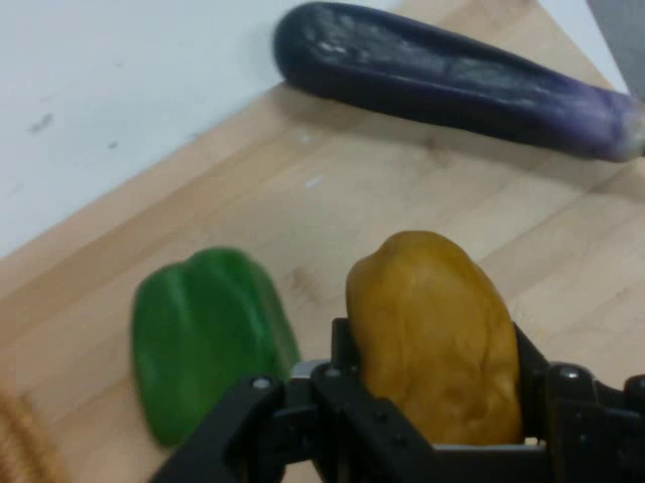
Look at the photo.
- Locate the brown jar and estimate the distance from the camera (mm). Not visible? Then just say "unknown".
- unknown
- Locate an orange pepper and estimate the distance from the camera (mm). Not visible? Then just say "unknown".
- (x=433, y=333), 147mm
